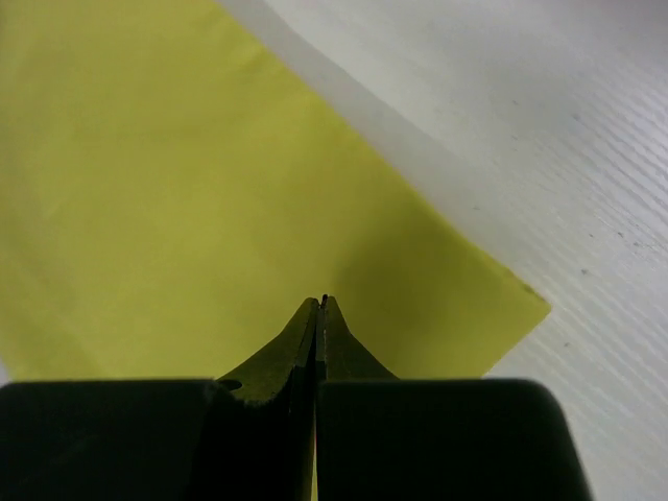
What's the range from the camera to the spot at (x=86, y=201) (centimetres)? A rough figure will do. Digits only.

22

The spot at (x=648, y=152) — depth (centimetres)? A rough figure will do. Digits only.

14

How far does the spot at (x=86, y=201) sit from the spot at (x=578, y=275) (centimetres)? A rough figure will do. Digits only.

24

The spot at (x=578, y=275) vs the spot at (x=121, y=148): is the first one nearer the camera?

yes

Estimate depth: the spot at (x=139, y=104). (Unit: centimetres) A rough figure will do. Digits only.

21

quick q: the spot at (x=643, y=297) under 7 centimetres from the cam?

no

